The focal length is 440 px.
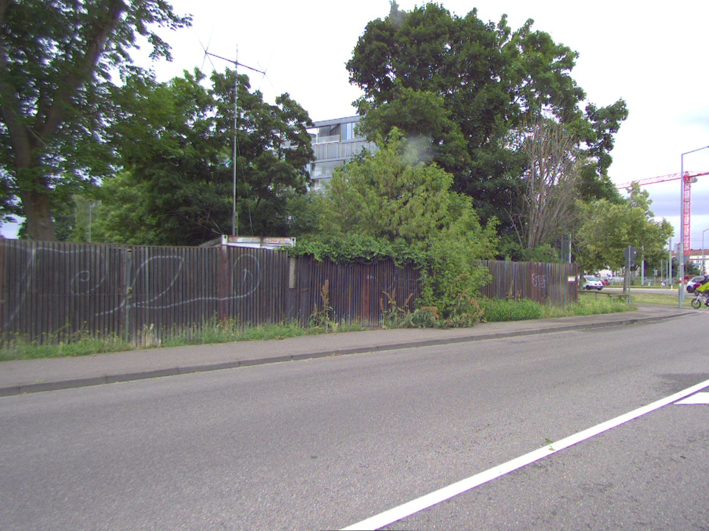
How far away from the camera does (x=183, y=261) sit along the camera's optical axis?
950 centimetres

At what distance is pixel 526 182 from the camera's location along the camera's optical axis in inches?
746

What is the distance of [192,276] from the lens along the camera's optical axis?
9623mm

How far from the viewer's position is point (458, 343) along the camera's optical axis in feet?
32.2

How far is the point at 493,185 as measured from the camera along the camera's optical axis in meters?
20.9

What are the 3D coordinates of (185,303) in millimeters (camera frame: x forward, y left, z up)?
(9533, 3637, -796)

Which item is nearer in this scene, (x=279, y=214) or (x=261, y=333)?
(x=261, y=333)

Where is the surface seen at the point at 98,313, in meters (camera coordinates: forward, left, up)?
(8.63, 4.95, -0.91)

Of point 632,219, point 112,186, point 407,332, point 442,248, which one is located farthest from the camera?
point 112,186

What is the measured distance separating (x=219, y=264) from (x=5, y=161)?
11.6 m

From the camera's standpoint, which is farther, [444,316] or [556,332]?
[444,316]

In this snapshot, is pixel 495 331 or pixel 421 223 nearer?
pixel 495 331

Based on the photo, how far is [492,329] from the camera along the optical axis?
37.8ft

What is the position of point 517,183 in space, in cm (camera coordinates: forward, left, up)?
(1875, -711, 343)

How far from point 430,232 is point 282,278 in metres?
7.32

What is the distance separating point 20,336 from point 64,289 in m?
1.02

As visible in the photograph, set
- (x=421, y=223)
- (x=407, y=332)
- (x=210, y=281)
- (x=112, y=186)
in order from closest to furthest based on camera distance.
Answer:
(x=210, y=281) < (x=407, y=332) < (x=421, y=223) < (x=112, y=186)

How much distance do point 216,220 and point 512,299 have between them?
882 inches

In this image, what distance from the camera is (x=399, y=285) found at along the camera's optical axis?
13.1 metres

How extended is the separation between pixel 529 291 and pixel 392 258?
7.38 m

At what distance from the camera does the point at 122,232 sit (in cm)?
4503

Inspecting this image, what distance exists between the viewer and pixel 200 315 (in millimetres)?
9740

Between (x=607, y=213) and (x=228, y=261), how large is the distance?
33249 millimetres
